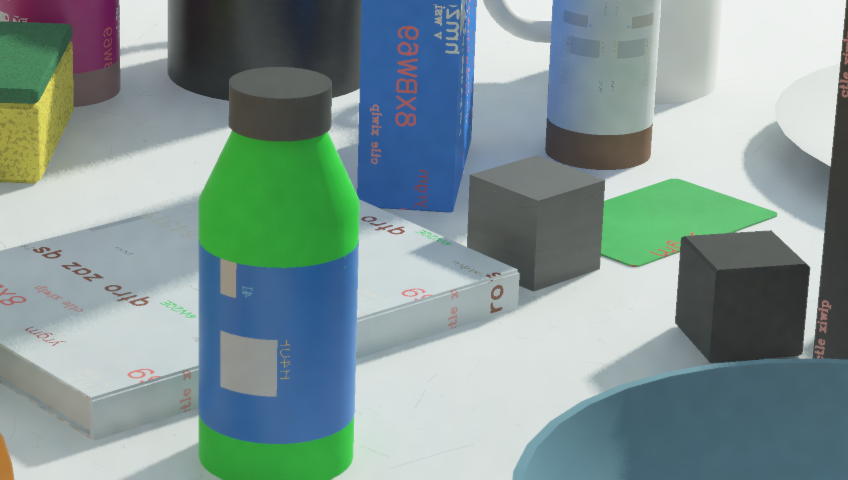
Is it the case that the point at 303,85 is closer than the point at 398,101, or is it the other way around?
the point at 303,85

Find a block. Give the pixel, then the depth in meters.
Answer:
[537, 219], 0.913 meters

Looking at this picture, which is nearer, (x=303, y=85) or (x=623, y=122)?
(x=303, y=85)

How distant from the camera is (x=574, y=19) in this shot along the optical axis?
3.376 feet

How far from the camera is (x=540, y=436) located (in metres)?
0.703

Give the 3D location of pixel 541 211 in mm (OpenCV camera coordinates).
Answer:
(42, -10, 913)

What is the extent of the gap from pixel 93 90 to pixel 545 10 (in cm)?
26.1

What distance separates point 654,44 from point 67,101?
0.244 meters

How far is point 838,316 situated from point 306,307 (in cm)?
16.6

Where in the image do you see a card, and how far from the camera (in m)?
[668, 218], 0.995 m

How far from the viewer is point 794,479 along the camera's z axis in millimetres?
746

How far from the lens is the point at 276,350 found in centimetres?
75.5

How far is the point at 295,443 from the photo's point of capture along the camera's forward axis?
0.767 meters

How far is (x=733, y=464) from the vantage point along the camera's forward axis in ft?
2.442

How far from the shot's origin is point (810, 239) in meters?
0.981

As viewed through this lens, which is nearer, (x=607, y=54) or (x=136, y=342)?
(x=136, y=342)

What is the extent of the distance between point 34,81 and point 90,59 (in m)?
0.094

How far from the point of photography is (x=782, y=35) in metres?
1.235

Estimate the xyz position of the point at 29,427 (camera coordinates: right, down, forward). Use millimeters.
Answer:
(-123, 58, 806)
